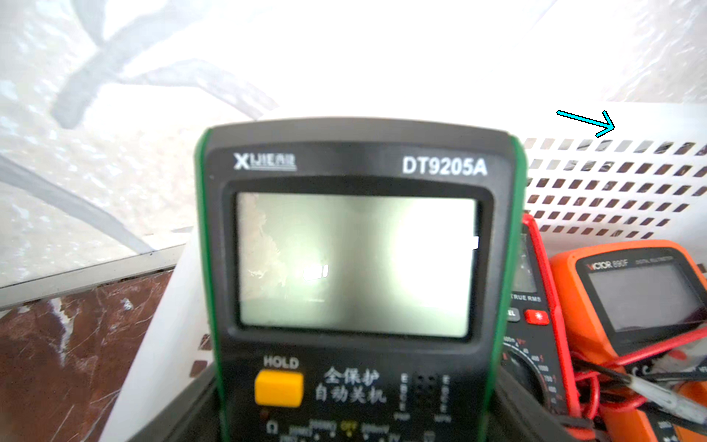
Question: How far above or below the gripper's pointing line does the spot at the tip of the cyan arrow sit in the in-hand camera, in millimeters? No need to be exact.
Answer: 69 mm up.

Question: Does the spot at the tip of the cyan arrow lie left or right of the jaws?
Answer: Right.

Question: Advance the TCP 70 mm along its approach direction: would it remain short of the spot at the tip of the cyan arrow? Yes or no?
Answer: Yes.

